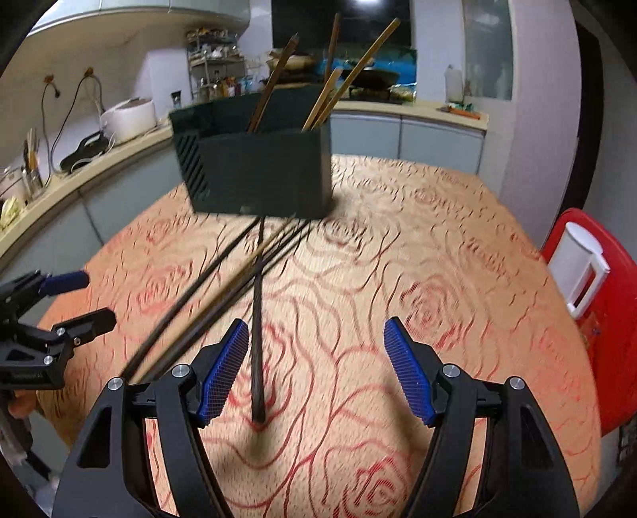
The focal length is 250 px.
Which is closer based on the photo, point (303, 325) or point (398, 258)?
point (303, 325)

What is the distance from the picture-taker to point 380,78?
914 mm

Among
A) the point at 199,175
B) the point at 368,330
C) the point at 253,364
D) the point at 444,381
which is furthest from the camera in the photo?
the point at 199,175

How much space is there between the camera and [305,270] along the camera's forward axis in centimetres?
23.1

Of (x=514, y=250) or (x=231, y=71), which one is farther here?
(x=231, y=71)

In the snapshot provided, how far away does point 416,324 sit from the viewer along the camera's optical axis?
0.177 metres

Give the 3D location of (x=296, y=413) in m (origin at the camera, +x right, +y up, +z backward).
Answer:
(-0.012, -0.093, -0.130)

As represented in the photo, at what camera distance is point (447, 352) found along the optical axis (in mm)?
154

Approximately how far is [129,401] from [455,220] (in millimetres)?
368

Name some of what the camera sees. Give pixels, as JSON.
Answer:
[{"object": "white jug", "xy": [581, 267]}, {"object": "red stool", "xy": [589, 303]}]

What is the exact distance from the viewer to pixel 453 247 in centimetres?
24.9

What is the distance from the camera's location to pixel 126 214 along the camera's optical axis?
0.620 m

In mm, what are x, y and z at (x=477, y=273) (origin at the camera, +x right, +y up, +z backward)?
(168, -12, -216)

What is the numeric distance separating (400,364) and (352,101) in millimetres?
1099

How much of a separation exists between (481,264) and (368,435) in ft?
0.692

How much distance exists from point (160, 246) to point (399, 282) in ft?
0.960

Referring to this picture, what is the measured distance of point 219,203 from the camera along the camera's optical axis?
318 mm

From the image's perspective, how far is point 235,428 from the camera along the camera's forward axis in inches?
4.74
